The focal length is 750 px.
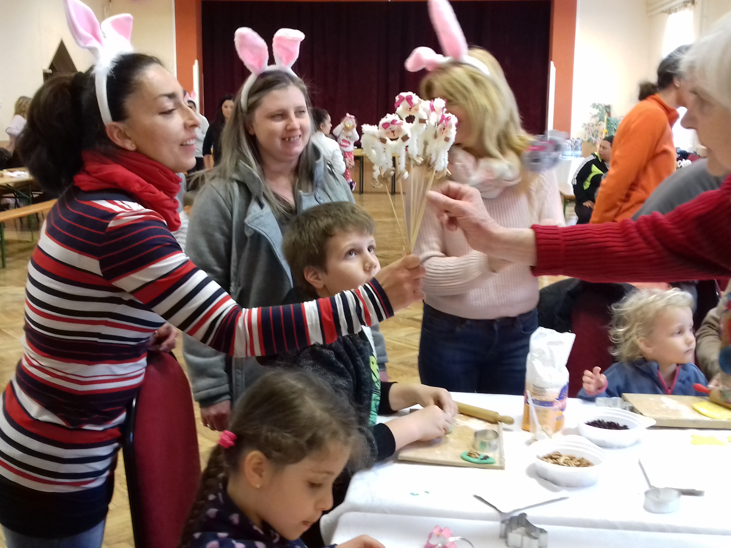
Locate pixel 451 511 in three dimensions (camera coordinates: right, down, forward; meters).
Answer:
(0.15, 0.42, 1.33)

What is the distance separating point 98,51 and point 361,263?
0.69 meters

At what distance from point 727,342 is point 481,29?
12.9 metres

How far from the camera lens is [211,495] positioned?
45.9 inches

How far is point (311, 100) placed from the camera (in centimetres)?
225

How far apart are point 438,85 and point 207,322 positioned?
3.16 ft

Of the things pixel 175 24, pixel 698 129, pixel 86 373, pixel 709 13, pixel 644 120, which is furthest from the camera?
pixel 175 24

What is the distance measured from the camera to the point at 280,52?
209cm

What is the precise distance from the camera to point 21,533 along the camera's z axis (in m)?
1.36

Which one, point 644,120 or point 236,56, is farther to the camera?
point 236,56

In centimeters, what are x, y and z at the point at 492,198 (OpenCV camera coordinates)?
(35, -21, 209)

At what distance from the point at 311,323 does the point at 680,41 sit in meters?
10.2

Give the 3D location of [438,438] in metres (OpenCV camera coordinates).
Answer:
(0.16, 0.35, 1.61)

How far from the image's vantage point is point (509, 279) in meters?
2.04

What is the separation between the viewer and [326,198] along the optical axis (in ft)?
6.94

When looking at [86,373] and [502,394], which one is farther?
[502,394]

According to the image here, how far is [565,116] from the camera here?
11671 mm

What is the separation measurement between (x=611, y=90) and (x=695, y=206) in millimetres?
11128

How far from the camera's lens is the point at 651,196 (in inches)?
98.1

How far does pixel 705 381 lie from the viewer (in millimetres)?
2263

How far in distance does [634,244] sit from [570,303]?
4.12 ft

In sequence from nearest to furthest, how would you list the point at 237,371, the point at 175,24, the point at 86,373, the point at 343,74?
the point at 86,373
the point at 237,371
the point at 175,24
the point at 343,74

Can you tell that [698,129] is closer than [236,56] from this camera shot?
Yes
